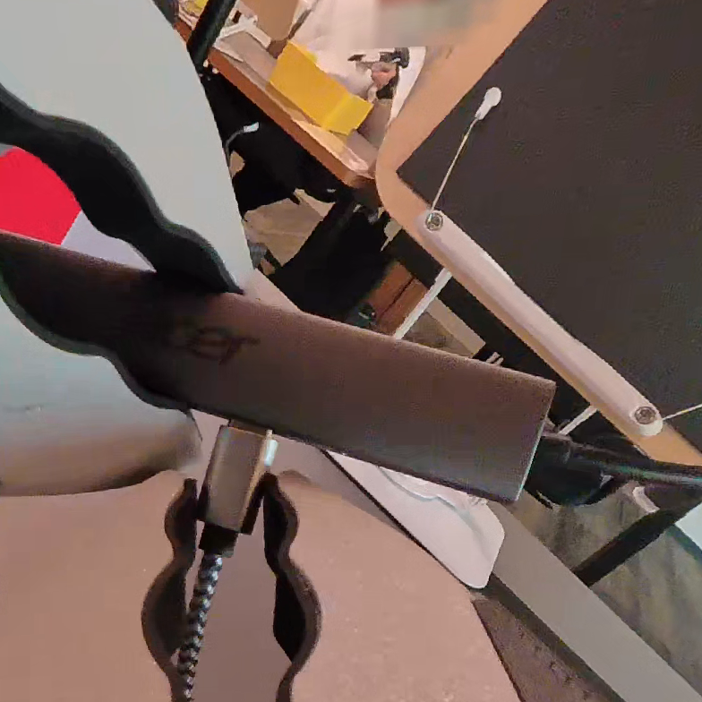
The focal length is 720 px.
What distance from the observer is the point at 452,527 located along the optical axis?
23.05 inches

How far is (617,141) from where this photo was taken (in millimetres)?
545

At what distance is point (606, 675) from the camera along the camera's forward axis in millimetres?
573

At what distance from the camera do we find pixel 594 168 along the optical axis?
544 mm

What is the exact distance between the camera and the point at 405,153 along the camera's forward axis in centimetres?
57.3
